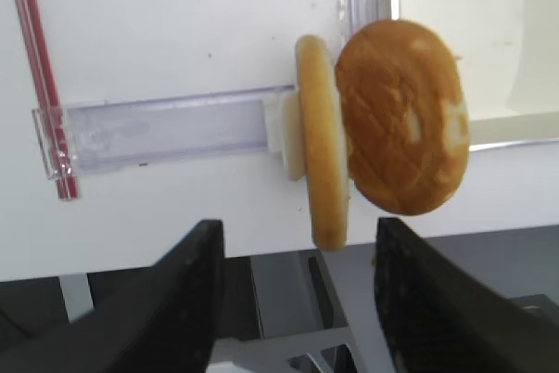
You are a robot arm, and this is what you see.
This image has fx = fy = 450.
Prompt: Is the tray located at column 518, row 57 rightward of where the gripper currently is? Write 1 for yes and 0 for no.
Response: 1

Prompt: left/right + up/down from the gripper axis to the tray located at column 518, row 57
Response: right 123 millimetres and up 23 millimetres

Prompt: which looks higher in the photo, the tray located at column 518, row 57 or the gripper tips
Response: the tray located at column 518, row 57

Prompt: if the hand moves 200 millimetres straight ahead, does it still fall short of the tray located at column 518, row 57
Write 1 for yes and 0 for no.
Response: 0

